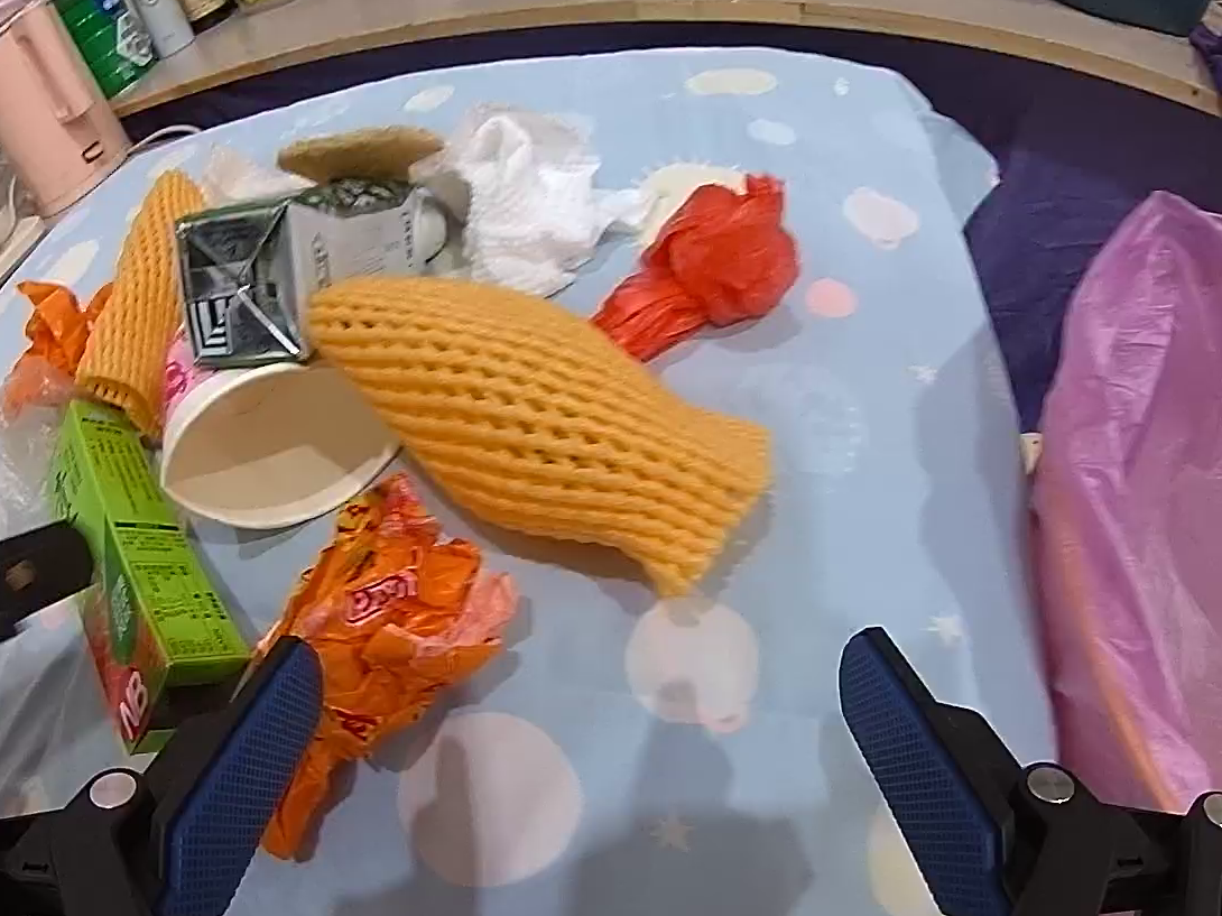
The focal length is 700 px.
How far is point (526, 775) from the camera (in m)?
0.162
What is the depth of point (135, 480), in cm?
21.1
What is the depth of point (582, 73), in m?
0.395
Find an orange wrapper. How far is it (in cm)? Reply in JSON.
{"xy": [389, 632], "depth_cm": 15.1}
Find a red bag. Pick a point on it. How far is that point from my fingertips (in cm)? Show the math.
Where the fingertips would meet: at (589, 648), depth ≈ 12.9 cm
Red bag: at (713, 265), depth ≈ 21.1 cm
Ahead = object depth − fingertip depth = 21.1 − 12.9 = 8.2 cm
Right of the fingertips ≈ 4.0 cm
Down from the fingertips ≈ -9.7 cm
Distance = √(ahead² + right² + down²) = √(8.2² + 4.0² + (-9.7)²) = 13.3 cm
